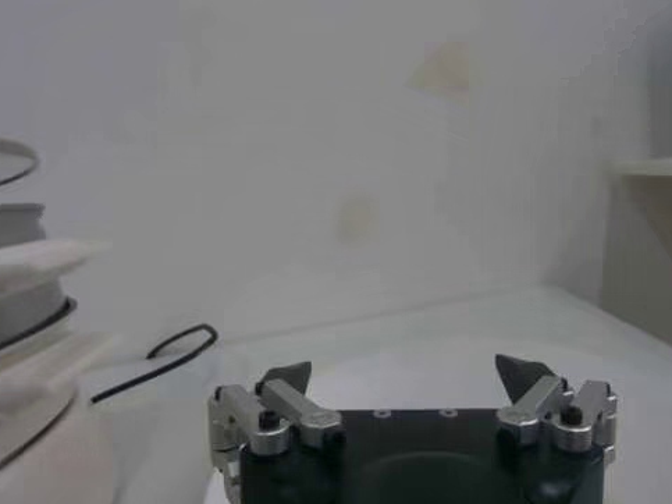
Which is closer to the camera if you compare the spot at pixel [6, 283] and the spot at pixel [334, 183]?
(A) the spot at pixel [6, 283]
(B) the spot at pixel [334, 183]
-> (A) the spot at pixel [6, 283]
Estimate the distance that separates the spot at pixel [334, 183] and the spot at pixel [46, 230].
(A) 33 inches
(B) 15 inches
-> (B) 15 inches
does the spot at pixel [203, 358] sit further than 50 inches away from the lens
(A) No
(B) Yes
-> (A) No
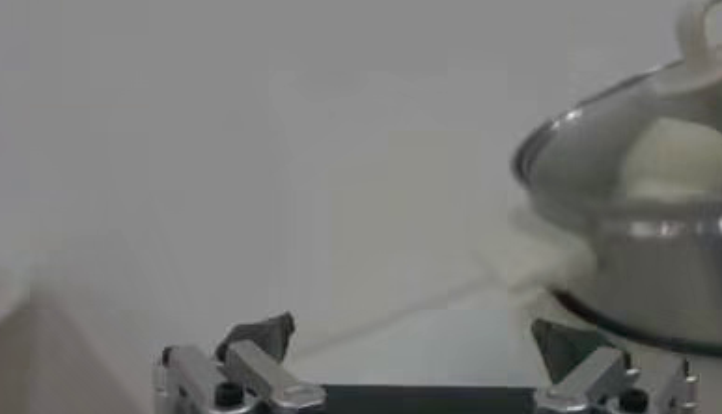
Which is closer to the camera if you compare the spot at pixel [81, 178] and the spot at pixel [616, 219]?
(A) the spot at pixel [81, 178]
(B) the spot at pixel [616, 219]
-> (B) the spot at pixel [616, 219]
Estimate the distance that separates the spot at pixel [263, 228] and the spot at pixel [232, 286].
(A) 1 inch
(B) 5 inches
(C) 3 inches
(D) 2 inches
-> (C) 3 inches
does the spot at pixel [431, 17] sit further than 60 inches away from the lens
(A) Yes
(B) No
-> (B) No
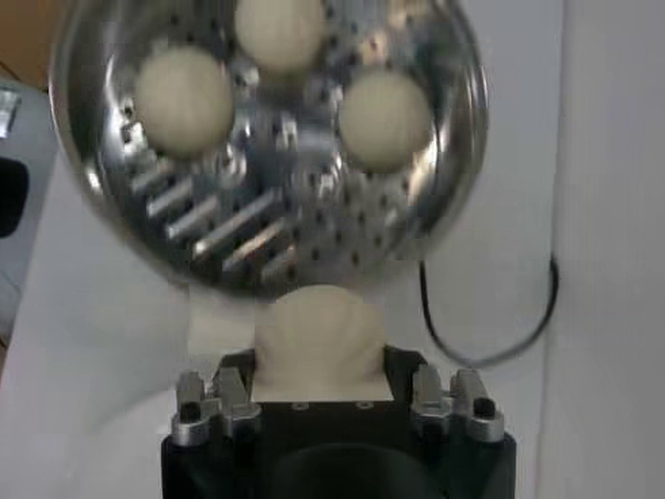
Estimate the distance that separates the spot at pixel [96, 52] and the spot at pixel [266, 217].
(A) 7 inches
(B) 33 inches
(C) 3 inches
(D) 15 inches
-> (A) 7 inches
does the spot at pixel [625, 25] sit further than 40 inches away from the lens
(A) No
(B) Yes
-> (A) No
